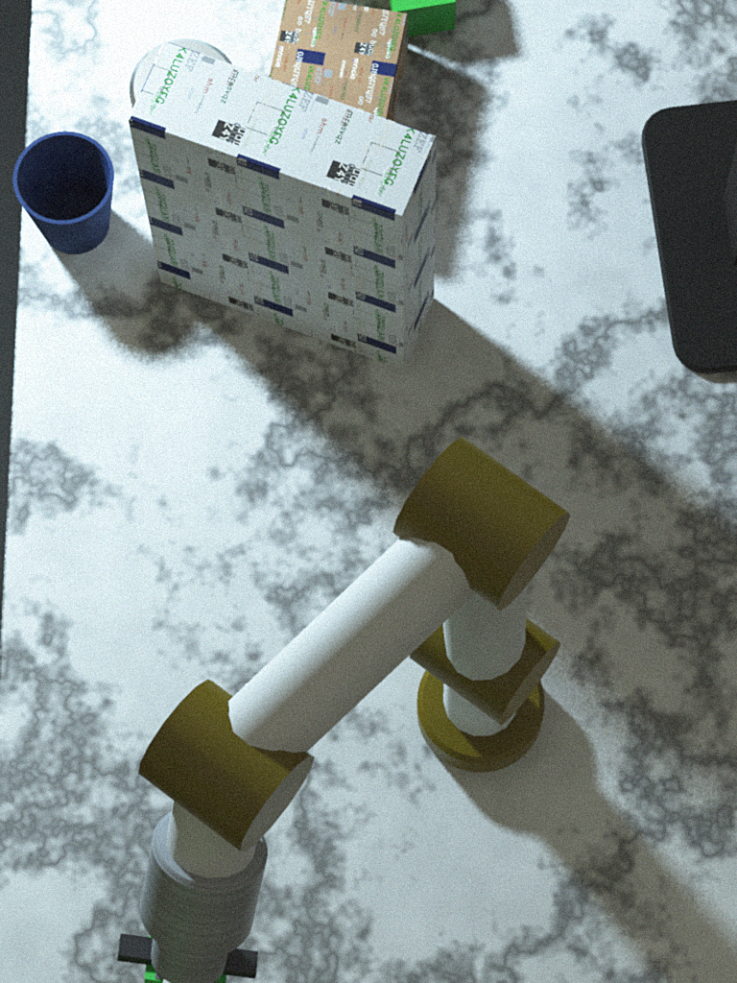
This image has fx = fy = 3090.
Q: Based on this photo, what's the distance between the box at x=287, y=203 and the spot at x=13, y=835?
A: Just about 0.50 m.
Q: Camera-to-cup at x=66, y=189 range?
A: Depth: 2.38 m.
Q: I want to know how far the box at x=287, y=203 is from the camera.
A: Looks like 2.12 m.
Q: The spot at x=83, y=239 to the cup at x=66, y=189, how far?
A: Straight line: 0.06 m.
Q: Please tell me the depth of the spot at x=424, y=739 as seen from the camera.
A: Roughly 2.24 m.
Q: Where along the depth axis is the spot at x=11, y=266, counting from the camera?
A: Approximately 3.32 m.
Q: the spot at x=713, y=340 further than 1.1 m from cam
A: Yes
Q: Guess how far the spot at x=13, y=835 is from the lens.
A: Roughly 2.23 m.
